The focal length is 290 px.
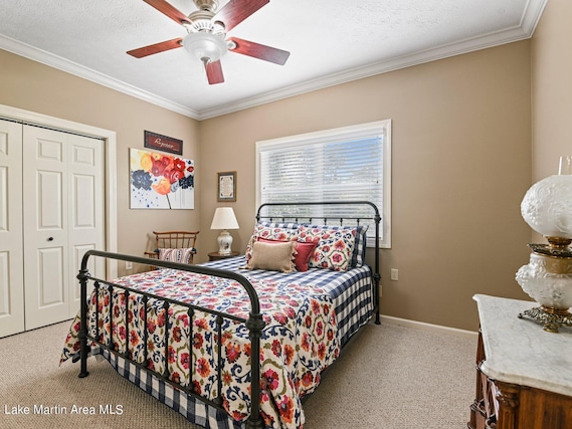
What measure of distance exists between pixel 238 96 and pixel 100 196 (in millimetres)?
2097

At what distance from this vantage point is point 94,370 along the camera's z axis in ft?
6.88

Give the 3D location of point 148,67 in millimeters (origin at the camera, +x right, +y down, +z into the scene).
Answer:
(-1458, -1553, 3053)

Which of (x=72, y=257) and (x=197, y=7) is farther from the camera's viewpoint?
(x=72, y=257)

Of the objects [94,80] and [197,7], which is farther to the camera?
[94,80]

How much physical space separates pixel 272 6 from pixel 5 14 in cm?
208

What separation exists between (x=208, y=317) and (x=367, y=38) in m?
2.61

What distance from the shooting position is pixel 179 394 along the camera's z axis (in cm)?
150

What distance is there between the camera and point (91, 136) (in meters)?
3.24

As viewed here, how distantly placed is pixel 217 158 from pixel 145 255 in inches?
65.9

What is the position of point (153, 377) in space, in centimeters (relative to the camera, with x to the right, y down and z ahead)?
(-75, 92, 163)

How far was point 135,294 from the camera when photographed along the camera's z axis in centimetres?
175

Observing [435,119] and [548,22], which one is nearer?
[548,22]

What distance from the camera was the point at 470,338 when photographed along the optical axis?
2.61 metres

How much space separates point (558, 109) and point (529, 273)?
1453 mm

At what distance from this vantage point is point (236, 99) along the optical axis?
156 inches

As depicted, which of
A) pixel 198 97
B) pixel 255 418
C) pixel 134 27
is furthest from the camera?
pixel 198 97

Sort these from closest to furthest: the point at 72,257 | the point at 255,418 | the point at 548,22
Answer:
the point at 255,418, the point at 548,22, the point at 72,257

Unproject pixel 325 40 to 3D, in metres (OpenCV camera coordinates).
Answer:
(0.35, -1.56, 2.59)

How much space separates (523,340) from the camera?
89 centimetres

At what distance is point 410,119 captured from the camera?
2.87m

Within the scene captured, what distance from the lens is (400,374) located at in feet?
6.84

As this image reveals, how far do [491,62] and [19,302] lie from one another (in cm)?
484
